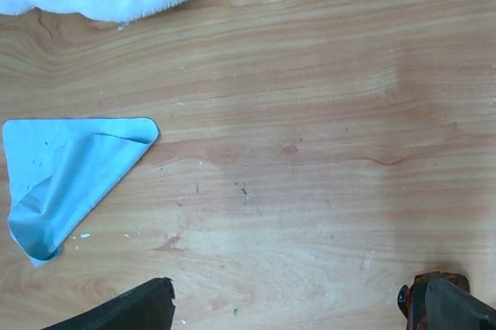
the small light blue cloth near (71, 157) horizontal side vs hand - Left.
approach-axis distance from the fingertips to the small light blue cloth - 6 in.
